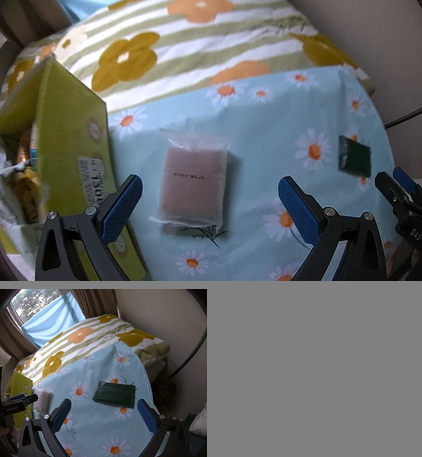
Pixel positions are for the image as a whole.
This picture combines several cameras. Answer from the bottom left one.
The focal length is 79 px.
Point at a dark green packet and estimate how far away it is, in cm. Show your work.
Location: (114, 395)
Endpoints: (94, 392), (135, 396)
Size in pixels = √((135 - 94)² + (396 - 392)²) = 41 px
Real size ≈ 9.9 cm
Distance from the camera = focal length · real size / size in pixels = 79 · 9.9 / 41 = 19.1 cm
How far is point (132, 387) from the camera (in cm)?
17.6
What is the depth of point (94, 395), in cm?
19.4
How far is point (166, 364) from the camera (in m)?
0.501
